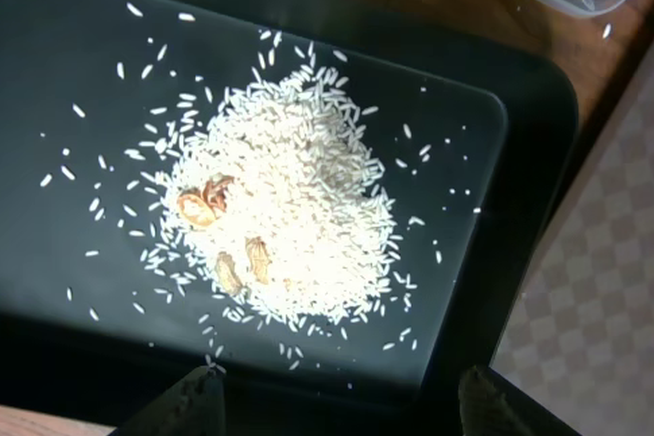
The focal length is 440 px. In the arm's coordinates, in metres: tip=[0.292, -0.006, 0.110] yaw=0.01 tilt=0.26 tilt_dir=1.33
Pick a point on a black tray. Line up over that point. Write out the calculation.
Black tray: pixel (14, 347)
Where the gripper would land: (322, 258)
Offset right in the picture: about -0.146 m
Offset up in the picture: about -0.044 m
Picture right, in the arm's axes = (cos(yaw), sin(yaw)) = (cos(0.01), sin(0.01)) = (1.000, 0.010)
Picture up, in the arm's axes = (-sin(yaw), cos(yaw)) = (-0.010, 1.000)
Move = offset right * picture right + offset up * picture up = -0.146 * (1.000, 0.010) + (-0.044) * (-0.010, 1.000) = (-0.146, -0.045) m
Goal = tip + move = (0.292, -0.006) + (-0.146, -0.045) = (0.146, -0.051) m
Length of the move = sqrt((-0.146)^2 + (-0.045)^2) = 0.153 m
Already lined up (within 0.02 m)? 0.153 >= 0.02, so no
